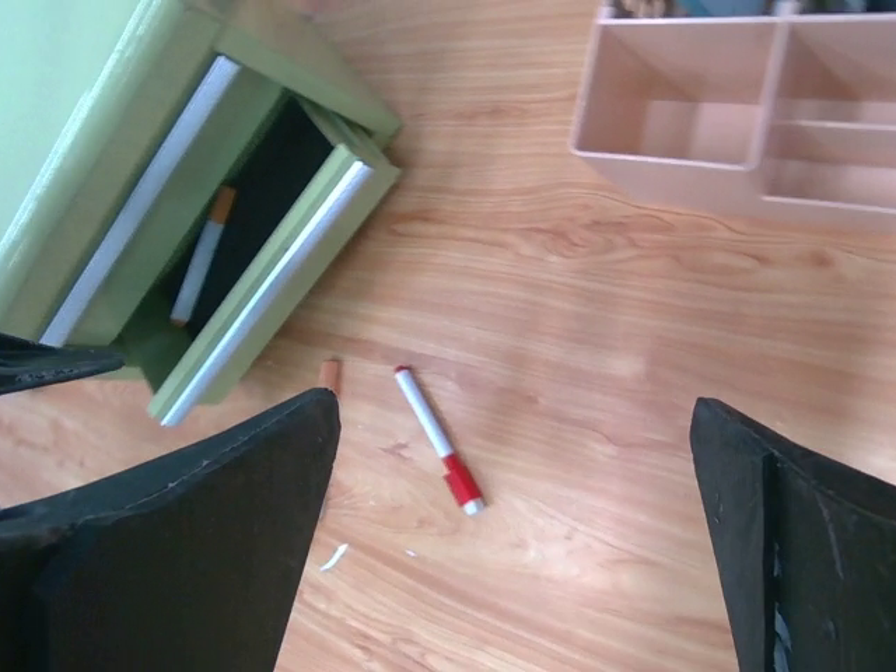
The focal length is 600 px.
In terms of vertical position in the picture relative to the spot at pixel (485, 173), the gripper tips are further down.
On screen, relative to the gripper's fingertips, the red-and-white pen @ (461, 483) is lower.
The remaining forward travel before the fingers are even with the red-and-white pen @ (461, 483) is 8.9 centimetres.
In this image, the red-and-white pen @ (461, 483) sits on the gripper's left.
